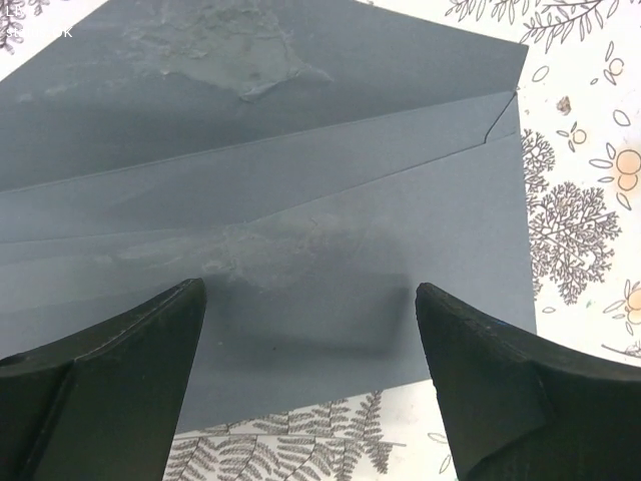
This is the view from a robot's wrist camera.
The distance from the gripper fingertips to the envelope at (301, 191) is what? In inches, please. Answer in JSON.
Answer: {"result_in": 1.5}
